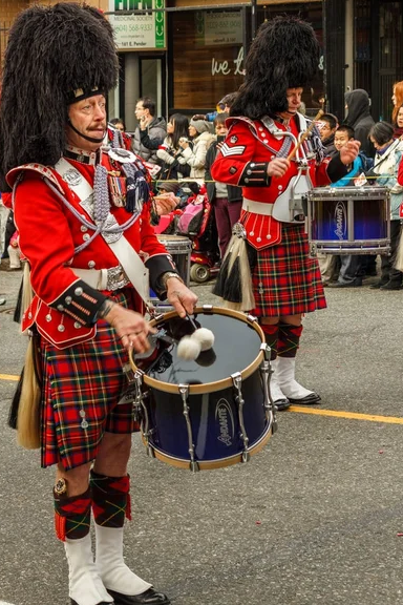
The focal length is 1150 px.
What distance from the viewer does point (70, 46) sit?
3451 millimetres

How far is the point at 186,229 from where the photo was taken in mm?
11177

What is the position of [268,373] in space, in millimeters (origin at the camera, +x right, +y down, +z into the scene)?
(205, 218, 3536)

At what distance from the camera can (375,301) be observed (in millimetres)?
9733

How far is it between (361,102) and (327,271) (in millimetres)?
2554

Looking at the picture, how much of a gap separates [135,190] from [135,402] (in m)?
0.70

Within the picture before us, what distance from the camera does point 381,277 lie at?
1058cm

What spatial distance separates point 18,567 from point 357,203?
381cm

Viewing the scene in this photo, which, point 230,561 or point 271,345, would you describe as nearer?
point 230,561

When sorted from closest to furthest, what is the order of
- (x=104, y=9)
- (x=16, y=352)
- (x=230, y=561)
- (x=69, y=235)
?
(x=69, y=235), (x=230, y=561), (x=16, y=352), (x=104, y=9)

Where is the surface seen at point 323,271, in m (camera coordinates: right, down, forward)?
(1.16, -0.29, 10.91)

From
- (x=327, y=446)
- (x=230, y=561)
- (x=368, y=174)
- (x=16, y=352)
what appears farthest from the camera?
(x=368, y=174)

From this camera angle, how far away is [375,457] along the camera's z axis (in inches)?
209

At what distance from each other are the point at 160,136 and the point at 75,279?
1029 centimetres

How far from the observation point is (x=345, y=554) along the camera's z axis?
4116 mm

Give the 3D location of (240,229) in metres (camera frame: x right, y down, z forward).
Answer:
(0.21, -0.38, 6.00)

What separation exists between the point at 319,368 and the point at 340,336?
1.05 m

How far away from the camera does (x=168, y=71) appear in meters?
18.7

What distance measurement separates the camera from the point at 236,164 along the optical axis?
18.9ft

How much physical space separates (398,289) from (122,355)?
280 inches

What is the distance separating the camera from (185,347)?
337 centimetres

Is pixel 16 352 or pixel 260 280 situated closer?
pixel 260 280
